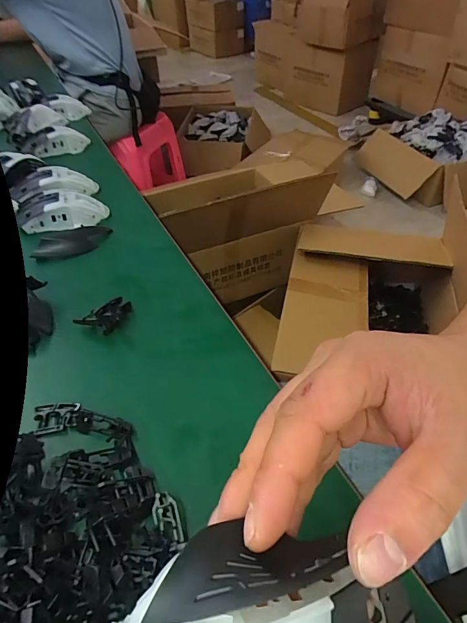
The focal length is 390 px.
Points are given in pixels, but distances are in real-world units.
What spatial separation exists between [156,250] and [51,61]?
0.944 meters

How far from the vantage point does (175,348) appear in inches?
14.89

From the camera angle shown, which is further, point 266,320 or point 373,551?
point 266,320

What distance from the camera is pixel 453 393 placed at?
16.6cm

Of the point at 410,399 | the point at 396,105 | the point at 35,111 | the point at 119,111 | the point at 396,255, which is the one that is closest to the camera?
the point at 410,399

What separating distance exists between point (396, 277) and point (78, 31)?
3.495ft

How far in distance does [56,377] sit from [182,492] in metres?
0.152

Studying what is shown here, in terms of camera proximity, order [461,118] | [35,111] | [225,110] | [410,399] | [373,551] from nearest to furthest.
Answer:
[373,551], [410,399], [35,111], [461,118], [225,110]

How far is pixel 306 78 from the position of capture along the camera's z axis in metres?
2.382

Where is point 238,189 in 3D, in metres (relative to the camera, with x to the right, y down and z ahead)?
(0.015, -0.388, 1.255)

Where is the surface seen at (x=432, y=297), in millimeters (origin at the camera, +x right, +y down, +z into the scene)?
(510, -36, 1013)

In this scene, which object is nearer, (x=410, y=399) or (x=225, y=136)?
(x=410, y=399)

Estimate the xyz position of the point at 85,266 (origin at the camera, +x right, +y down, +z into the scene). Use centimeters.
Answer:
(-17.0, -5.2, 45.3)

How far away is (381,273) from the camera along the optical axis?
1085mm

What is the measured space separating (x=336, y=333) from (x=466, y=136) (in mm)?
1399

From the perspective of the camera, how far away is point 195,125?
190.7 cm

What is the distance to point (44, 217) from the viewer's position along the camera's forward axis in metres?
0.484

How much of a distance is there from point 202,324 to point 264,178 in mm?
970

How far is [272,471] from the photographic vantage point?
148mm

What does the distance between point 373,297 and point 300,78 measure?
1.888 metres

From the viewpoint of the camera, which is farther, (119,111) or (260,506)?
(119,111)

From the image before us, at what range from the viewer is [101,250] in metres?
0.480

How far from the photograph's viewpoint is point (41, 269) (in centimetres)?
44.1
